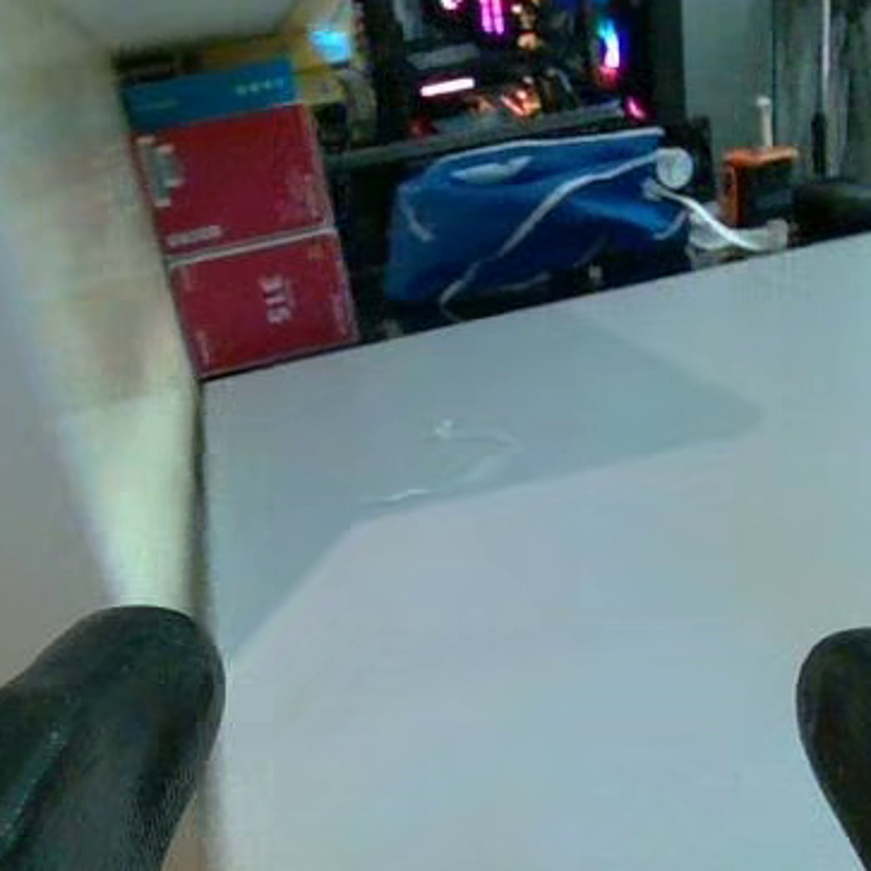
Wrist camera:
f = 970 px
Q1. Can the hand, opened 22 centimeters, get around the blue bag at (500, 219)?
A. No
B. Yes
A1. B. Yes

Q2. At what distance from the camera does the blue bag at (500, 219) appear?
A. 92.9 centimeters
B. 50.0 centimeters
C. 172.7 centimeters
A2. A. 92.9 centimeters

